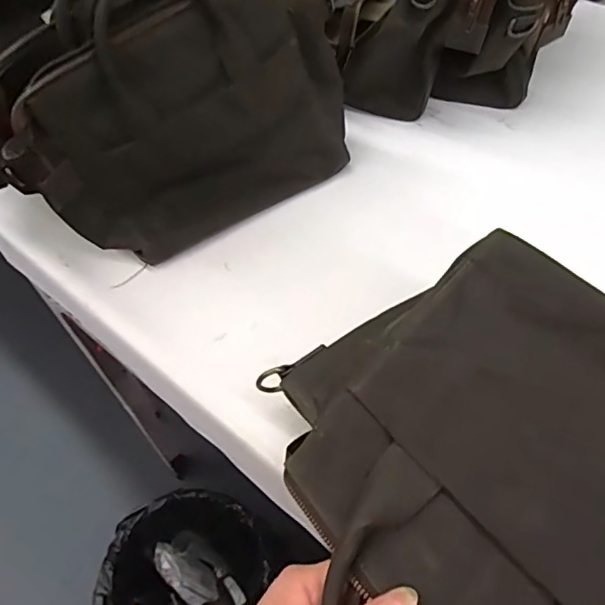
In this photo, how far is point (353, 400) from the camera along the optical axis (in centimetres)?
32.0

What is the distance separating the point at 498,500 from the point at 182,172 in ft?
1.19

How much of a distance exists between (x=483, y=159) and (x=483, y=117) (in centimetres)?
6.8

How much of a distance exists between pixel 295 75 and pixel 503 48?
227mm

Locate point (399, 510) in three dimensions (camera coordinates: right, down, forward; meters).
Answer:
(0.052, 0.110, 0.288)

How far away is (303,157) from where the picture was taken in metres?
0.52

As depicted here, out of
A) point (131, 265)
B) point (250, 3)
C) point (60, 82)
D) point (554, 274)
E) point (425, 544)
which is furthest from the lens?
point (131, 265)

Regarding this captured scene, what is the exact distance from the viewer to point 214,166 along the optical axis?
1.597ft

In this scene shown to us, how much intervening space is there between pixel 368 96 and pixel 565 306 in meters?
0.36

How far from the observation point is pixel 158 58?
0.42 m

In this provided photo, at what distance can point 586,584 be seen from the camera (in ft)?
0.84

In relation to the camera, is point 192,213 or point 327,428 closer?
point 327,428

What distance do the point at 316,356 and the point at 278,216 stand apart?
0.20 metres

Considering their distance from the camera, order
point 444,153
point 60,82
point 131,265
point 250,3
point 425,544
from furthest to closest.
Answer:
point 444,153 → point 131,265 → point 250,3 → point 60,82 → point 425,544

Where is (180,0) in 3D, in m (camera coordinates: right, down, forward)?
(-0.097, -0.241, 0.406)

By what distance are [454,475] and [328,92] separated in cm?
37.6

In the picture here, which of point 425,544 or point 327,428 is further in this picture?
point 327,428

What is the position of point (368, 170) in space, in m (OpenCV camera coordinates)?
(0.070, -0.140, 0.544)

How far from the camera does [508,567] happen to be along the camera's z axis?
268 millimetres

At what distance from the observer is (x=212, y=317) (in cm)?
44.7

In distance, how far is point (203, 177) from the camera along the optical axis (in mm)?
486

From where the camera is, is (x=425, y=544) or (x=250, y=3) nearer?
(x=425, y=544)

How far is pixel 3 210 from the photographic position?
52.2 centimetres
